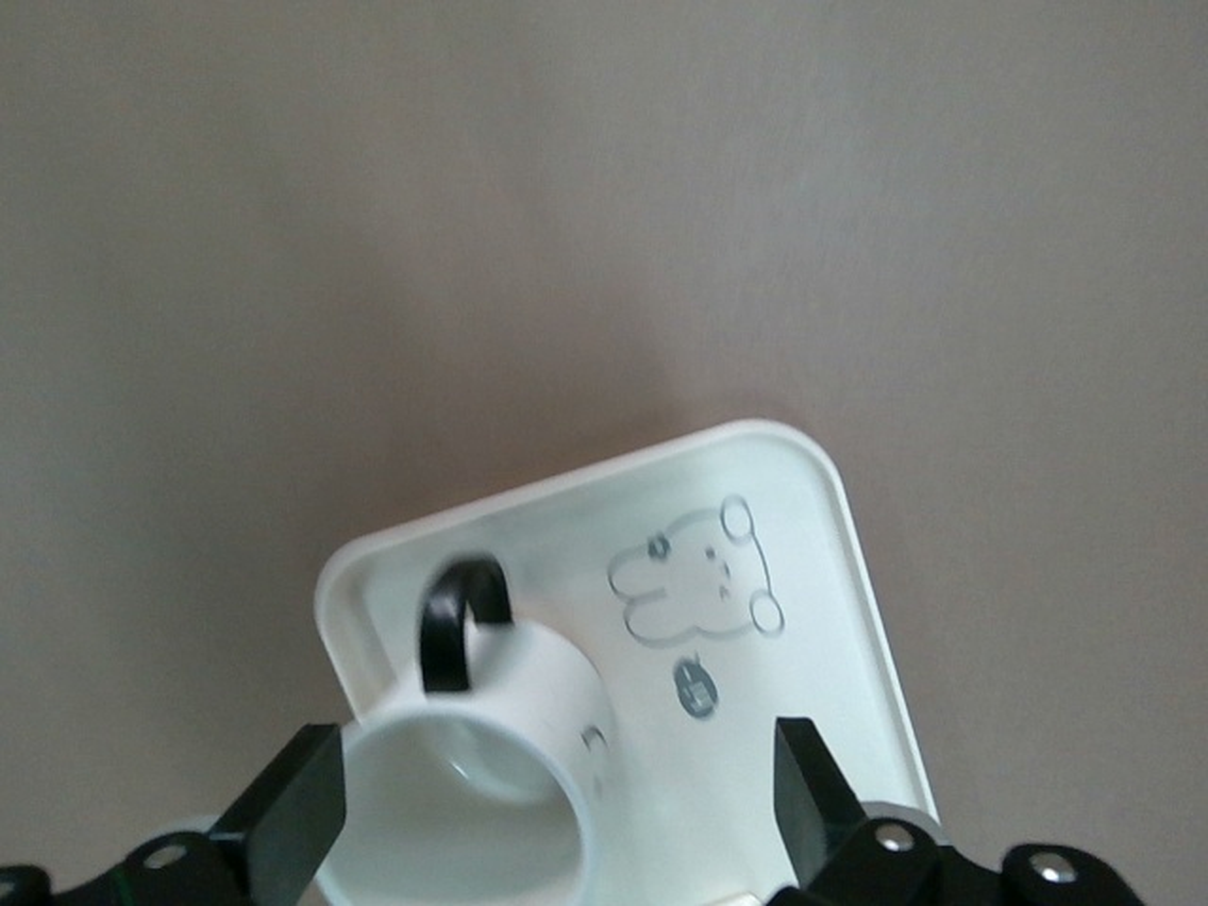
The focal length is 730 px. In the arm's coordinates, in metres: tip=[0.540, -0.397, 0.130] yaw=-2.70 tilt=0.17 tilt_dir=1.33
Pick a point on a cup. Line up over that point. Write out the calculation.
Cup: at (474, 814)
Where the gripper would land: (620, 543)
Gap right in the picture ≈ -0.057 m
Gap up in the picture ≈ -0.104 m
Picture right, in the arm's axes = (cos(yaw), sin(yaw)) = (cos(-2.70), sin(-2.70)) = (-0.904, -0.427)
Picture up, in the arm's axes = (-sin(yaw), cos(yaw)) = (0.427, -0.904)
Move = gap right · picture right + gap up · picture up = -0.057 · (-0.904, -0.427) + (-0.104) · (0.427, -0.904) = (0.007, 0.118) m
Target = tip + move = (0.540, -0.397) + (0.007, 0.118) = (0.547, -0.279) m
Length of the move = √(0.007² + 0.118²) = 0.118 m
Already lined up (within 0.02 m)? 0.118 ≥ 0.02, so no
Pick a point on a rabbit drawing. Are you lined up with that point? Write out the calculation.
Rabbit drawing: at (699, 576)
Where the gripper would land: (620, 543)
Gap right in the picture ≈ 0.031 m
Gap up in the picture ≈ -0.014 m
Picture right, in the arm's axes = (cos(yaw), sin(yaw)) = (cos(-2.70), sin(-2.70)) = (-0.904, -0.427)
Picture up, in the arm's axes = (-sin(yaw), cos(yaw)) = (0.427, -0.904)
Move = gap right · picture right + gap up · picture up = 0.031 · (-0.904, -0.427) + (-0.014) · (0.427, -0.904) = (-0.034, -0.001) m
Target = tip + move = (0.540, -0.397) + (-0.034, -0.001) = (0.506, -0.398) m
Length of the move = √((-0.034)² + (-0.001)²) = 0.034 m
Lined up (within 0.02 m)? 0.034 ≥ 0.02, so no
